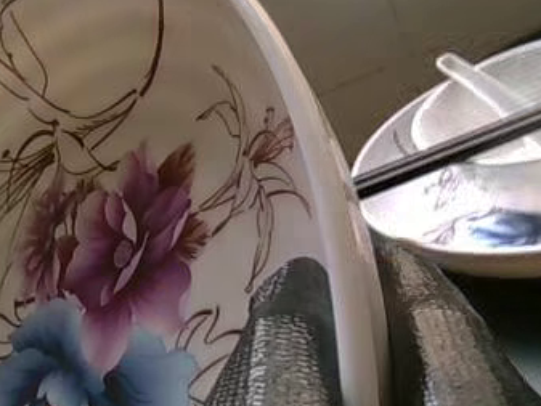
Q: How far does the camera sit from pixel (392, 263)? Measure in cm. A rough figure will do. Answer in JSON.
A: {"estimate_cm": 8}
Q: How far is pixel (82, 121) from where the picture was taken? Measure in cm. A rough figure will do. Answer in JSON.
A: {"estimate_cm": 17}
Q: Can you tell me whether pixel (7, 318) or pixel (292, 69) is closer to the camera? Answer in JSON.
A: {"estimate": "pixel (292, 69)"}
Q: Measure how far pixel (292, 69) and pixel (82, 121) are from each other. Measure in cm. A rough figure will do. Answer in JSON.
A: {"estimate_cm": 10}
